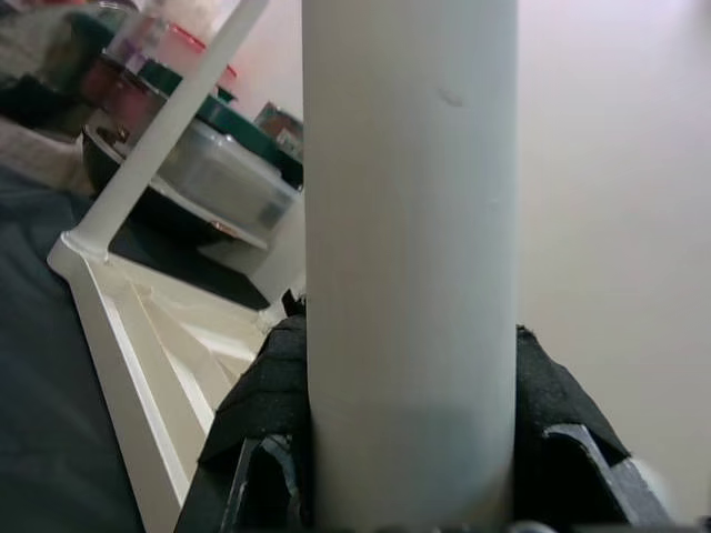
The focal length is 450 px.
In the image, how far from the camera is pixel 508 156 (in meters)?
0.062

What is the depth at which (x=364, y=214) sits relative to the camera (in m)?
0.058

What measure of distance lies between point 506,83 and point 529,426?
0.047 meters

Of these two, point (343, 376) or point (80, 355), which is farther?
point (80, 355)

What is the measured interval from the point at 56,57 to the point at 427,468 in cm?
116.5

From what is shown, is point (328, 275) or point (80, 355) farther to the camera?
point (80, 355)

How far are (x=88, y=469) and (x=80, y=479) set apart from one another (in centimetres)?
1.2

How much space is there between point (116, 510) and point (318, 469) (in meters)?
0.317

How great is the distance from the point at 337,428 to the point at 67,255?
22.38 inches

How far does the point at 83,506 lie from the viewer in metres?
0.287

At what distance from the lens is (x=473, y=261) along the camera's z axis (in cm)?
5.9

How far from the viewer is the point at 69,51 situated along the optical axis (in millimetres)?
939

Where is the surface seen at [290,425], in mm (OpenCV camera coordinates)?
(-10, 22, 60)

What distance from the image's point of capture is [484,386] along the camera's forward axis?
6.0 centimetres

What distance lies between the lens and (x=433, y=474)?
2.32 inches

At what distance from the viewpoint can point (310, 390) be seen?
0.213 feet

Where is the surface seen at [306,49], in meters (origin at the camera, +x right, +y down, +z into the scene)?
(-0.008, -0.030, 0.063)

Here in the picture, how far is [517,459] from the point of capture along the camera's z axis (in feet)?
0.213

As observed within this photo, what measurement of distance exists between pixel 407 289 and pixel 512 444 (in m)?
0.029

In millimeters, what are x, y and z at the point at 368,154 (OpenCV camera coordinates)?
(1, -14, 58)
